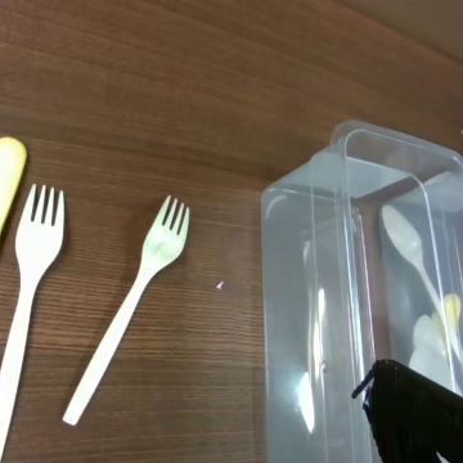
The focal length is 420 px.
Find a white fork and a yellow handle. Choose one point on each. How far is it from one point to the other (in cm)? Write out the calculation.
White fork: pixel (166, 237), depth ≈ 28.7 cm
Yellow handle: pixel (7, 156), depth ≈ 26.2 cm
Difference across the image ≈ 11.2 cm
Depth difference = 28.7 − 26.2 = 2.5 cm
Distance = √(difference across the image² + depth difference²) = √(11.2² + 2.5²) = 11.5 cm
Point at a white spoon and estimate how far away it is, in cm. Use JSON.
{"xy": [407, 239], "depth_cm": 36.5}
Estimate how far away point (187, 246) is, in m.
0.31
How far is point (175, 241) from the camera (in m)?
0.29
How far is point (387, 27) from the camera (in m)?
0.48
